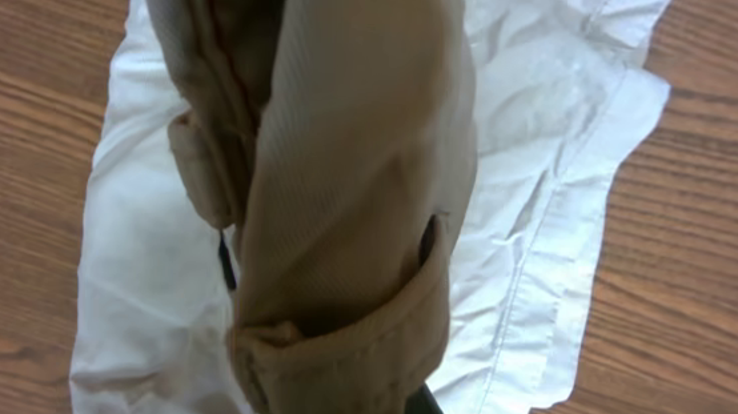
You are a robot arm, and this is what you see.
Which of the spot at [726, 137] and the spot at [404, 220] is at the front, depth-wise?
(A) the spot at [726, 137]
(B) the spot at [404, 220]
B

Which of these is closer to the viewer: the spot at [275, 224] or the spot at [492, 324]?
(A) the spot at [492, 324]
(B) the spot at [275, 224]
B

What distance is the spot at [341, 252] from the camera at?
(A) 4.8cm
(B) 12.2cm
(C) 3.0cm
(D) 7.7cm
D

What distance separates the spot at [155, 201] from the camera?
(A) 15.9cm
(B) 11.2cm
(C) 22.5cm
C

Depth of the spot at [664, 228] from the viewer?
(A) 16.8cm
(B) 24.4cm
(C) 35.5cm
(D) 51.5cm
B

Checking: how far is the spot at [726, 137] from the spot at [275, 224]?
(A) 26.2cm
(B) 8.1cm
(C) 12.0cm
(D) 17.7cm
A

